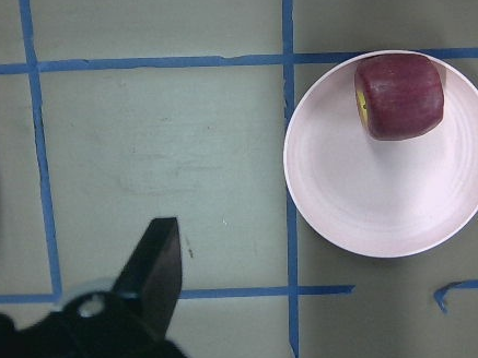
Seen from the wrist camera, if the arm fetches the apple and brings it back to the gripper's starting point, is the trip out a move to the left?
no
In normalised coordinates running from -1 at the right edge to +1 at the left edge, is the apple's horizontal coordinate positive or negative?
negative
